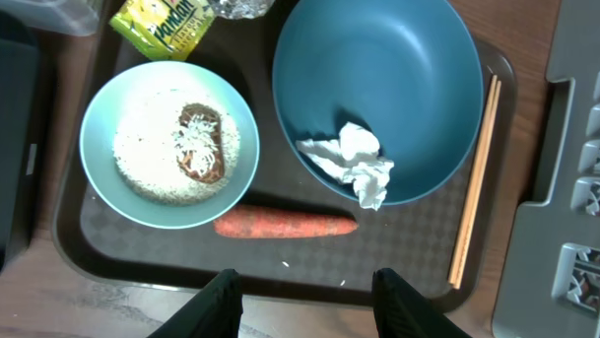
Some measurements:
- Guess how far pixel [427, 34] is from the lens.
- The range from the camera to pixel [427, 34] is 31.0 centimeters.
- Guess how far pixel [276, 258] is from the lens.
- The range from the camera to pixel [276, 258] is 30.2 centimeters.
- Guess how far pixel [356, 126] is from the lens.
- The range from the camera to pixel [356, 126] is 28.6 centimeters.
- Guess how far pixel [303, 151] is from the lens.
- The range from the camera to pixel [303, 151] is 27.4 centimeters.
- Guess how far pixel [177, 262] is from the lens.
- The range from the camera to pixel [177, 262] is 27.9 centimeters.
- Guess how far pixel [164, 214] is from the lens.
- The range from the camera to pixel [164, 214] is 24.6 centimeters.
